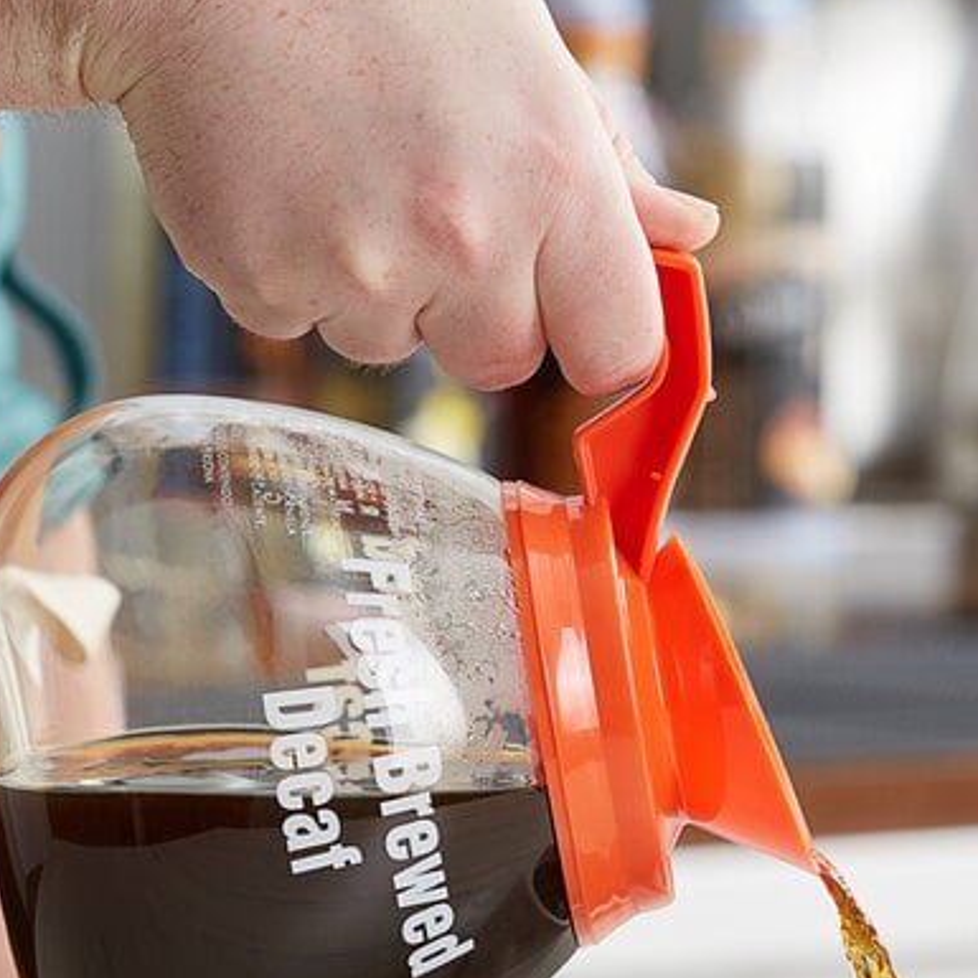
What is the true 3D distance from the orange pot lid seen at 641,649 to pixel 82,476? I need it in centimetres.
Best guess: 16 cm.

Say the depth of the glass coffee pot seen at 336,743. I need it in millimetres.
Maybe 1075 mm.

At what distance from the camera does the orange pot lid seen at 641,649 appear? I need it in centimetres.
Depth: 107 cm.

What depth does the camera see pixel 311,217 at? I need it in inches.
Its depth is about 42 in.

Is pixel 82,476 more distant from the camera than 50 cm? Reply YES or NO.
YES

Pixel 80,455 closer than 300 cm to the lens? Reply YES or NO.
YES

